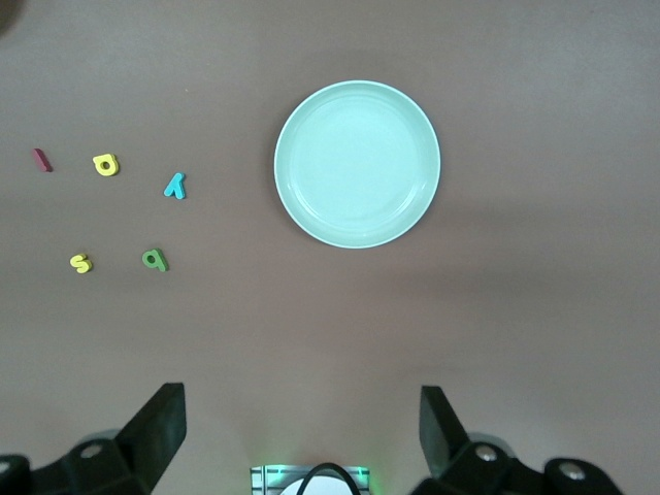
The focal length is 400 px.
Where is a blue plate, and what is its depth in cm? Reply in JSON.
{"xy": [358, 150], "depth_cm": 48.9}
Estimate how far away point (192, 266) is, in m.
0.54
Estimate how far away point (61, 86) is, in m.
0.46
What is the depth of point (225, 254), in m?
0.54
